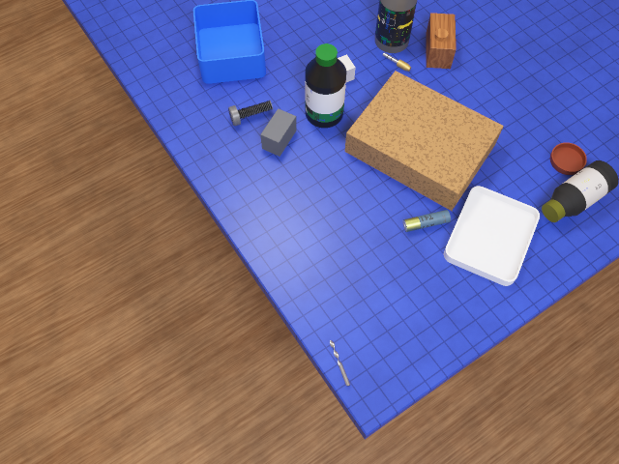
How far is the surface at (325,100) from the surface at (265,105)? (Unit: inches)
4
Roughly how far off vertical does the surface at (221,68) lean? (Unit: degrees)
0
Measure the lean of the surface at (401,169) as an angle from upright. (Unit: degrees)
1
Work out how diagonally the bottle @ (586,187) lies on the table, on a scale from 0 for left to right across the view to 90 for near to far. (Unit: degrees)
35
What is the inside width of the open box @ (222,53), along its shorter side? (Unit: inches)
4
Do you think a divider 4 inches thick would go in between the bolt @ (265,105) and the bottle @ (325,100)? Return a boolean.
False
